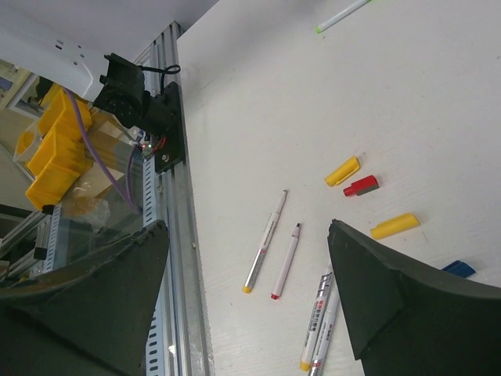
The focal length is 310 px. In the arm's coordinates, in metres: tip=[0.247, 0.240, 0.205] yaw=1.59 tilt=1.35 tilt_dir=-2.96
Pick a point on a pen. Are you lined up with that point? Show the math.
Pen: pixel (274, 218)
Where the gripper would land if lowered straight down: (366, 273)
Error right in the image: about -0.098 m
Error up in the image: about 0.072 m
Image right, in the arm's axes = (cos(yaw), sin(yaw)) = (cos(1.59), sin(1.59)) = (-0.019, 1.000)
Image up, in the arm's axes = (-sin(yaw), cos(yaw)) = (-1.000, -0.019)
Move = error right * image right + error up * image up = -0.098 * (-0.019, 1.000) + 0.072 * (-1.000, -0.019) = (-0.070, -0.099) m
Goal = tip + move = (0.247, 0.240) + (-0.070, -0.099) = (0.177, 0.141) m
Length of the move = sqrt((-0.070)^2 + (-0.099)^2) = 0.121 m
Lined up (within 0.02 m)? 0.121 >= 0.02, so no
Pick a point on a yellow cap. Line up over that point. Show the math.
Yellow cap: pixel (350, 166)
Where the gripper would land if lowered straight down: (366, 273)
Error right in the image: about 0.002 m
Error up in the image: about 0.111 m
Image right, in the arm's axes = (cos(yaw), sin(yaw)) = (cos(1.59), sin(1.59)) = (-0.019, 1.000)
Image up, in the arm's axes = (-sin(yaw), cos(yaw)) = (-1.000, -0.019)
Move = error right * image right + error up * image up = 0.002 * (-0.019, 1.000) + 0.111 * (-1.000, -0.019) = (-0.111, 0.000) m
Goal = tip + move = (0.247, 0.240) + (-0.111, 0.000) = (0.136, 0.240) m
Length of the move = sqrt((-0.111)^2 + 0.000^2) = 0.111 m
Already lined up (within 0.02 m)? 0.111 >= 0.02, so no
